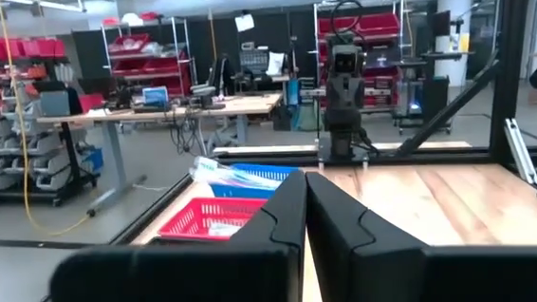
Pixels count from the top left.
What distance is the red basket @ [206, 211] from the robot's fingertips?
Distance from the claw tips to the red basket @ [206, 211] is estimated at 0.444 meters.
